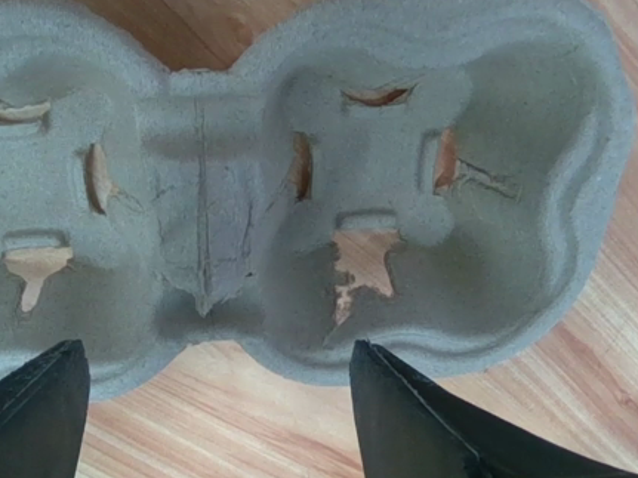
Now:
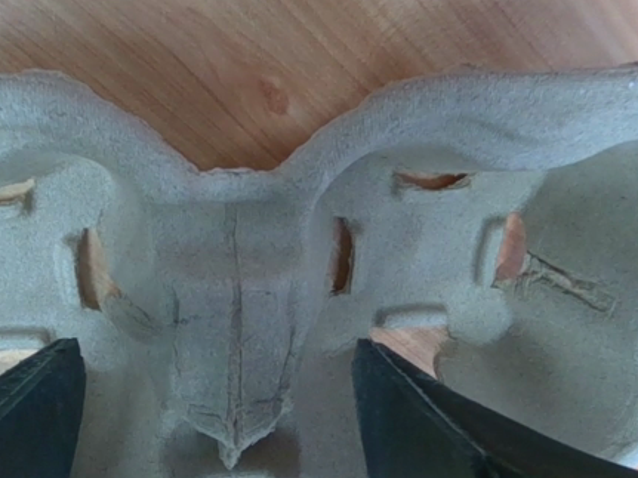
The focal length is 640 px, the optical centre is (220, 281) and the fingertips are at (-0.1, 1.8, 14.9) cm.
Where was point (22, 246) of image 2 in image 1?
[42, 159]
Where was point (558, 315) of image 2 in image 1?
[484, 210]
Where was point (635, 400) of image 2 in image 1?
[543, 273]
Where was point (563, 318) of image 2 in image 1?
[487, 212]
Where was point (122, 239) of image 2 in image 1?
[118, 144]
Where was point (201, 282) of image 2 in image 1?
[175, 160]
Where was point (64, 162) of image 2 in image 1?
[74, 85]
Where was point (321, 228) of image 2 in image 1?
[280, 133]
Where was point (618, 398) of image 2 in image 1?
[530, 274]
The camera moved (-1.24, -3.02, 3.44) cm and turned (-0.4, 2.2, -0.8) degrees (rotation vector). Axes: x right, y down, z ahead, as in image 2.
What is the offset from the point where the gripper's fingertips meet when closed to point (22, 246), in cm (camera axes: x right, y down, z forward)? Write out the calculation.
Same point in image 1: (42, 159)
Lens distortion: small
Without the rotation = (42, 159) rotated by (0.4, -2.2, 0.8) degrees = (17, 150)
Shift in y = 150 − 246 = -96 px
Pixels from centre = 150 − 281 = -131 px
Depth = (focal length × move down − pixels from centre × move ahead) ÷ shift = (640 × (-3.02) − (-131) × 3.44) ÷ (-96) = (-1932.8 − (-450.64)) ÷ (-96) = -1482.16 ÷ (-96) = 15.4 cm
Right of the camera = (x − centre x) × depth ÷ focal length = (22 − 220) × 15.4 ÷ 640 = -4.8 cm
Down from the camera = (y − centre y) × depth ÷ focal length = (246 − 281) × 15.4 ÷ 640 = -0.8 cm
From the fingertips = (right, down, depth) − fingertips = (-4.8, -0.8, 15.4) − (-0.1, 1.8, 14.9) = (-4.7, -2.6, 0.5) cm
If I closed now, would that point be between the fingertips? no
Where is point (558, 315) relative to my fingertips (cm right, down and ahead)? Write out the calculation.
Same point in image 1: (484, 210)
Lens distortion: small
Without the rotation = (484, 210) rotated by (0.4, -2.2, 0.8) degrees = (457, 210)
Shift in y = 210 − 315 = -105 px
Pixels from centre = 210 − 281 = -71 px
Depth = (focal length × move down − pixels from centre × move ahead) ÷ shift = (640 × (-3.02) − (-71) × 3.44) ÷ (-105) = (-1932.8 − (-244.24)) ÷ (-105) = -1688.56 ÷ (-105) = 16.1 cm
Right of the camera = (x − centre x) × depth ÷ focal length = (558 − 220) × 16.1 ÷ 640 = 8.5 cm
Down from the camera = (y − centre y) × depth ÷ focal length = (315 − 281) × 16.1 ÷ 640 = 0.9 cm
From the fingertips = (right, down, depth) − fingertips = (8.5, 0.9, 16.1) − (-0.1, 1.8, 14.9) = (8.6, -0.9, 1.2) cm
If I closed now, would that point be between the fingertips? no
